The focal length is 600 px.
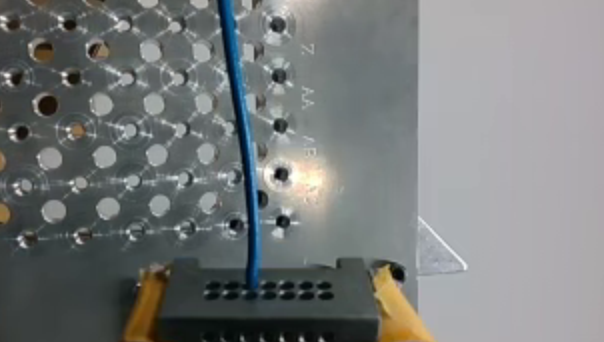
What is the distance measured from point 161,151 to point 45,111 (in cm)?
4.5

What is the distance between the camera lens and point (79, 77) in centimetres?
22.4

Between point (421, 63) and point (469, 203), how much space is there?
7.2 centimetres

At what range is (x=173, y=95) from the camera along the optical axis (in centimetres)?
23.5

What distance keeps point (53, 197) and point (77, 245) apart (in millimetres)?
21

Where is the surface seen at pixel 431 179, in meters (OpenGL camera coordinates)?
(0.061, -0.004, -0.293)

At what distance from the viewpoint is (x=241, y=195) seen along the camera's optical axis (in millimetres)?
244

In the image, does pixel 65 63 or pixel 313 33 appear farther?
pixel 313 33

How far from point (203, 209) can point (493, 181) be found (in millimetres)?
149

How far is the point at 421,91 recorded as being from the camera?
11.42 inches

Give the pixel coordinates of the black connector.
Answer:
(271,299)

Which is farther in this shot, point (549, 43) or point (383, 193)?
point (549, 43)

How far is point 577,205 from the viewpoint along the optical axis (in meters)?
0.32

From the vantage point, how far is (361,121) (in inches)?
10.17

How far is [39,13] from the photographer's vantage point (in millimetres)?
219

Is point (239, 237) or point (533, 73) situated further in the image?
point (533, 73)

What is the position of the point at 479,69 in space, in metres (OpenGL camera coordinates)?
(0.084, 0.048, -0.298)

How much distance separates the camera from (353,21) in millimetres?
255

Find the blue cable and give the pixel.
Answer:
(237, 103)
